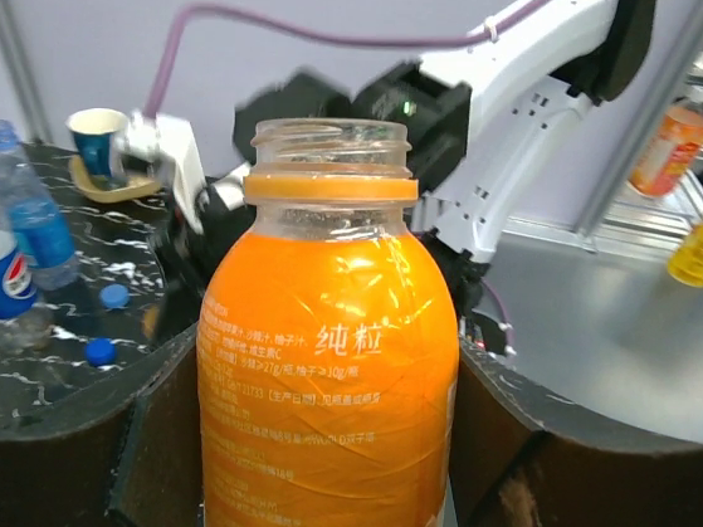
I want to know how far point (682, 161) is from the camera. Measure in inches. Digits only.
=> 36.7
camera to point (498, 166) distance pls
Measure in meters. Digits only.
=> 0.510
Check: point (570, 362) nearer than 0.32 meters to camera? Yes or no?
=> no
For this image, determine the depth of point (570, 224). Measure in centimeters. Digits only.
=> 87.0
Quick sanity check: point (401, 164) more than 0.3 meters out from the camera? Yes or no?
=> no
